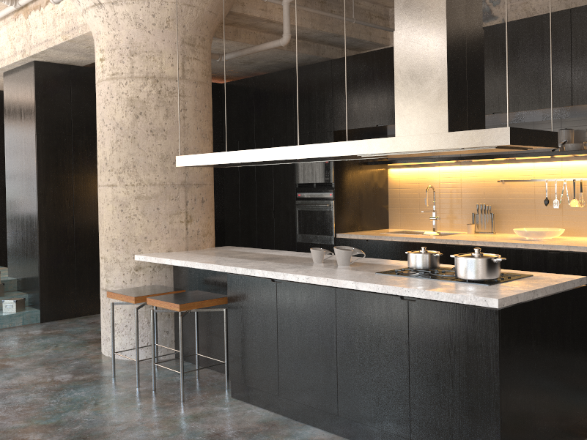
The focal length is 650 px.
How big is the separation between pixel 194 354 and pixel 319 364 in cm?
151

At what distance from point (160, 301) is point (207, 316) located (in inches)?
30.1

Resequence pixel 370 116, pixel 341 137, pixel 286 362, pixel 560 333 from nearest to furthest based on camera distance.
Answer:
pixel 560 333 → pixel 286 362 → pixel 370 116 → pixel 341 137

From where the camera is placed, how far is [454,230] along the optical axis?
25.1 ft

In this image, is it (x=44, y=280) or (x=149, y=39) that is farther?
(x=44, y=280)

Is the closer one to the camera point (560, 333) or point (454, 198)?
point (560, 333)

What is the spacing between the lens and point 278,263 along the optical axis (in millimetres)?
4808

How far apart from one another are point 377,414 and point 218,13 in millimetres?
4049

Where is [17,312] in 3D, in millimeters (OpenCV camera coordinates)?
(-3096, 1043, 7499)

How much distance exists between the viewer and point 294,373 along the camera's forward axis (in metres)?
4.21

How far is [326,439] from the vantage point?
3.91 metres

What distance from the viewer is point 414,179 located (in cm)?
806

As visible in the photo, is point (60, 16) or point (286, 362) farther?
point (60, 16)

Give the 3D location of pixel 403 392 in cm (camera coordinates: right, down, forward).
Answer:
(60, 94, 356)

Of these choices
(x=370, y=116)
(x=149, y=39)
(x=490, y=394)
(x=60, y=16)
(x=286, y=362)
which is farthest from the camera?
(x=370, y=116)

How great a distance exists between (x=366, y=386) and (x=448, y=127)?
1.55m

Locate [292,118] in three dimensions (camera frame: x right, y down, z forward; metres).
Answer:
(-0.01, -1.29, 8.18)

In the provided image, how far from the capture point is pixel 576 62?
215 inches

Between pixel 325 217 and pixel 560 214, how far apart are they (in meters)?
2.66

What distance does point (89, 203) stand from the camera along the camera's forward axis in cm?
800

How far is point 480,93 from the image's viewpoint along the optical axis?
3.81 m

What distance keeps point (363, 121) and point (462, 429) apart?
457 cm

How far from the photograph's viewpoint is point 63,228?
779 cm
